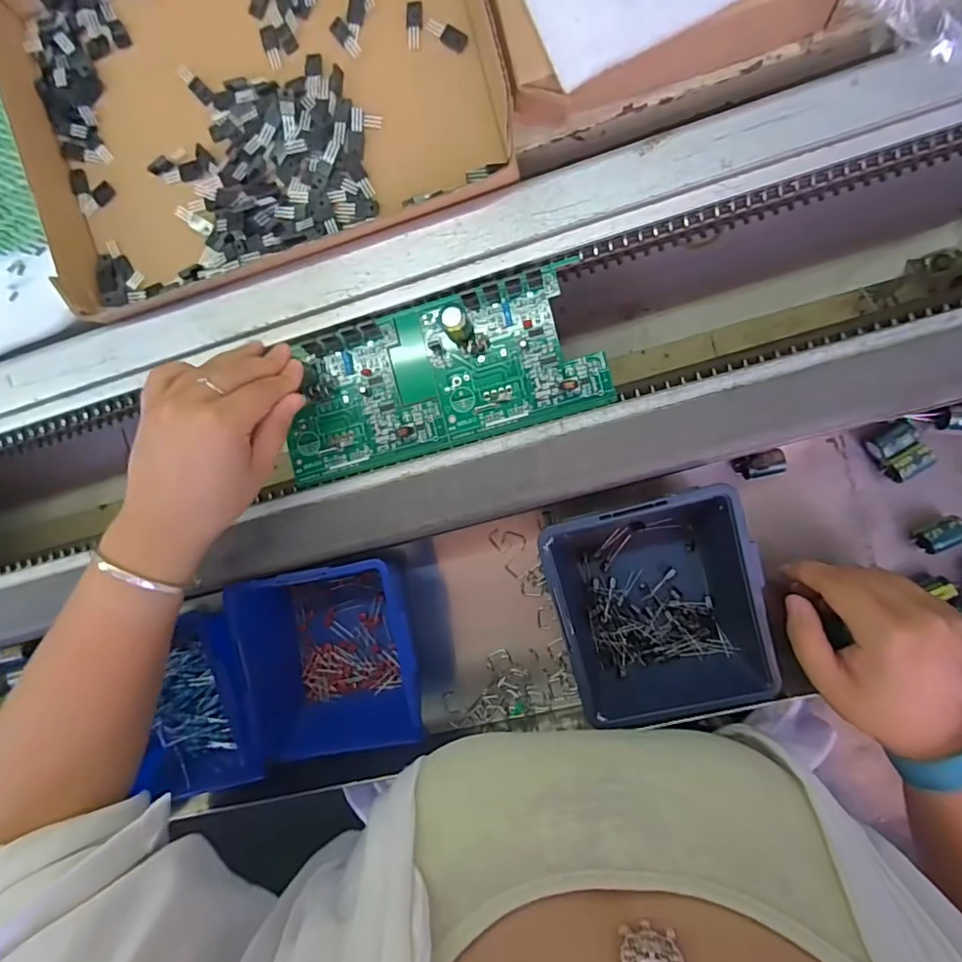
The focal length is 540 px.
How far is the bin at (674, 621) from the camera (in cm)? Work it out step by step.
Opposite edges: (639, 505), (690, 718)
Physical size ≈ 14.4 cm
Size in pixels = √((690 - 639)² + (718 - 505)²) = 219 px
Distance from the camera = focal length × physical size / size in pixels = 540 × 14.4 / 219 = 35.5 cm
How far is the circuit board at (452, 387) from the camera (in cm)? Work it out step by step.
Opposite edges: (287, 445), (604, 354)
Physical size ≈ 21.1 cm
Size in pixels = √((604 - 287)² + (445 - 354)²) = 330 px
Distance from the camera = focal length × physical size / size in pixels = 540 × 21.1 / 330 = 34.5 cm
